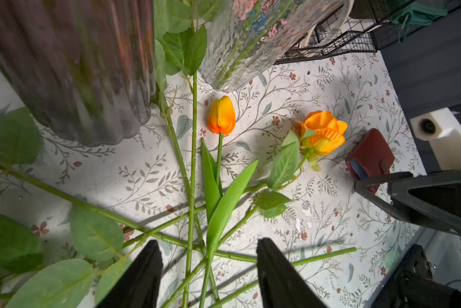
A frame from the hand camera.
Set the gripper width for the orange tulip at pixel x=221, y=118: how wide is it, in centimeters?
Roughly 3.2cm.
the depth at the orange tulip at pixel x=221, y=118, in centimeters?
Close to 21.3cm.
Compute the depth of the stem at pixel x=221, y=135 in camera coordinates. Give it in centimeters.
22.0cm or so.
